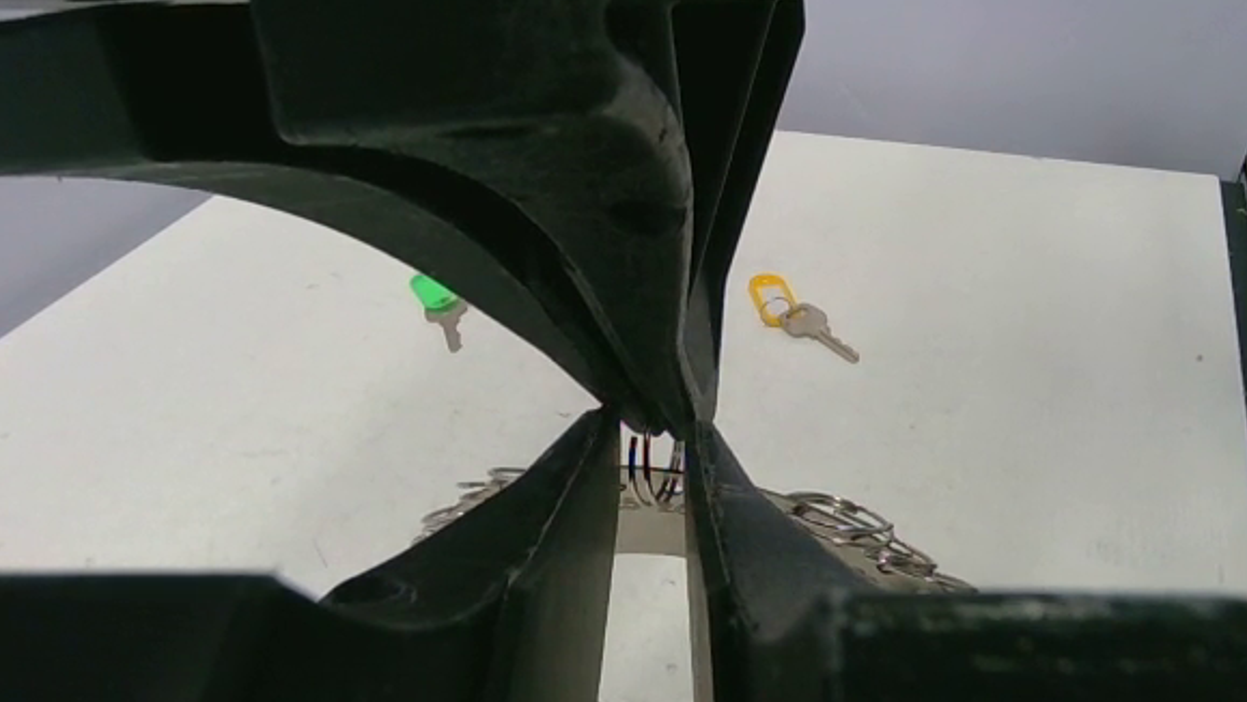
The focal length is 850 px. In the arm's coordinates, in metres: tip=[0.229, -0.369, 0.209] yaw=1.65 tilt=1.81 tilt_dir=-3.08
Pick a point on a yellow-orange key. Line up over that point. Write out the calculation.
Yellow-orange key: pixel (759, 283)
Going straight down, the gripper lands at: (647, 434)
Error right in the picture ≈ 0.034 m
Error up in the picture ≈ 0.312 m
Picture right, in the arm's axes = (cos(yaw), sin(yaw)) = (cos(1.65), sin(1.65)) = (-0.079, 0.997)
Picture up, in the arm's axes = (-sin(yaw), cos(yaw)) = (-0.997, -0.079)
Move = error right * picture right + error up * picture up = 0.034 * (-0.079, 0.997) + 0.312 * (-0.997, -0.079) = (-0.314, 0.009) m
New position = tip + move = (0.229, -0.369) + (-0.314, 0.009) = (-0.085, -0.360) m
Length of the move = sqrt((-0.314)^2 + 0.009^2) = 0.314 m
Already lined up (within 0.02 m)? 0.314 >= 0.02, so no
